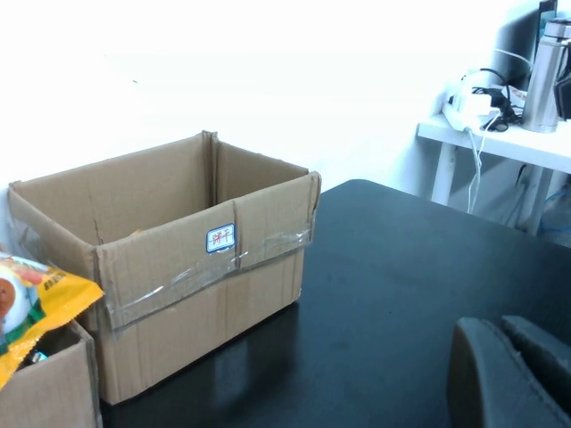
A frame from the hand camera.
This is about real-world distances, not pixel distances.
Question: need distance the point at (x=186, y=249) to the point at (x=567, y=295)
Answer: 55.0 cm.

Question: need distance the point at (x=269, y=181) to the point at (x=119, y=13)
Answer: 25.7 cm.

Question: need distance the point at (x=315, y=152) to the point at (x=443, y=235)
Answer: 27.1 cm.

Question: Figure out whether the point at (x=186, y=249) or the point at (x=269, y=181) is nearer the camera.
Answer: The point at (x=186, y=249).

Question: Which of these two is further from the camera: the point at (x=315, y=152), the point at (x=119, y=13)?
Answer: The point at (x=315, y=152).

